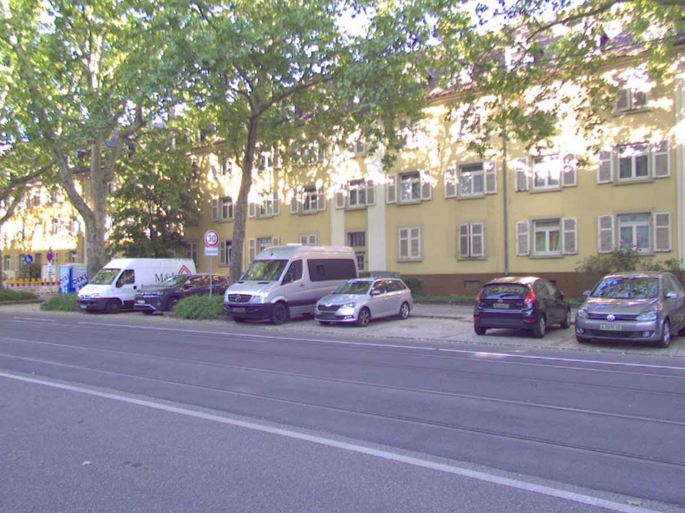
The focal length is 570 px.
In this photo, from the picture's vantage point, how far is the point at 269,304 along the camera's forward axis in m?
18.0

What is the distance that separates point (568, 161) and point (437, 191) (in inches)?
245

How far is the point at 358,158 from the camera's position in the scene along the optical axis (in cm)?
3232

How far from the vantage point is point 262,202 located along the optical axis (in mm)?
36745

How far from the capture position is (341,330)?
1697 centimetres

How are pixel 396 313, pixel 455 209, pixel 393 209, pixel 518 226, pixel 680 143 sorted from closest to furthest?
pixel 396 313 < pixel 680 143 < pixel 518 226 < pixel 455 209 < pixel 393 209

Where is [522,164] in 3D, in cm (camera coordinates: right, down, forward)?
(829, -413, 2749)

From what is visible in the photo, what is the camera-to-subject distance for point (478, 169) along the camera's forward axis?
29.2m

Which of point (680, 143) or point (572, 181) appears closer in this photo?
point (680, 143)

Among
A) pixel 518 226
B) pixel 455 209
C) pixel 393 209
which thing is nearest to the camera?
pixel 518 226

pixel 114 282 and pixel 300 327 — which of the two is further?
pixel 114 282

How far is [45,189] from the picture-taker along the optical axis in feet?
138

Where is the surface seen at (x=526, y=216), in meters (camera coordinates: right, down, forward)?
(8.45, -1.78, 27.37)

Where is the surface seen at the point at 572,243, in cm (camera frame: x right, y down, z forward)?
(1003, -57, 2619)

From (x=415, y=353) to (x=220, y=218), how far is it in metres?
29.8

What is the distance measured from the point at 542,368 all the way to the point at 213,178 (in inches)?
1290

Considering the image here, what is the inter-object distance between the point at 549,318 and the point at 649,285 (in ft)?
7.60

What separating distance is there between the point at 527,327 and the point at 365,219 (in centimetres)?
1855

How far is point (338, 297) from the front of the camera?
707 inches

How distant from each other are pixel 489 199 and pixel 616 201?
17.7 feet

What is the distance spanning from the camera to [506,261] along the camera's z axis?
27.8m

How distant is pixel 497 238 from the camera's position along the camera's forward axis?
92.0 ft

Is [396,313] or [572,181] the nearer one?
[396,313]
